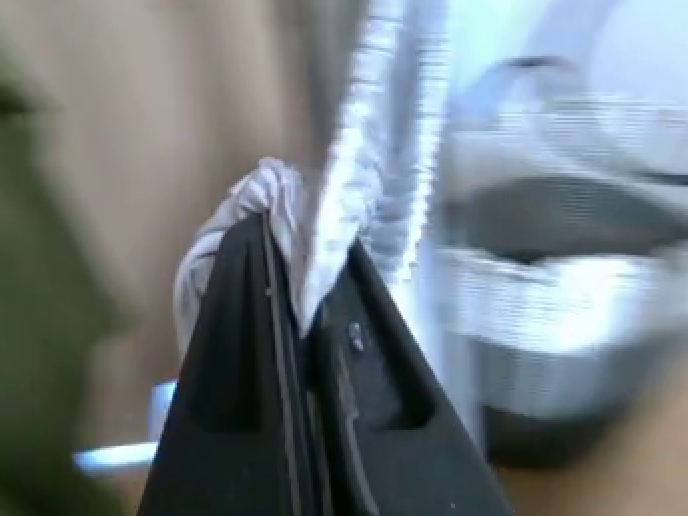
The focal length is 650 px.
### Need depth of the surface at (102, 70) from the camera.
69.6 cm

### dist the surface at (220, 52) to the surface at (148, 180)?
18.8 cm

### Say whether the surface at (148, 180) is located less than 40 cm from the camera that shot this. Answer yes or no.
No

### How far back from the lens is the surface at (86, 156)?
72.2 cm

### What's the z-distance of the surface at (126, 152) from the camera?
76.5 cm

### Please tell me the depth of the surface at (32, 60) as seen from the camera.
62.1 cm

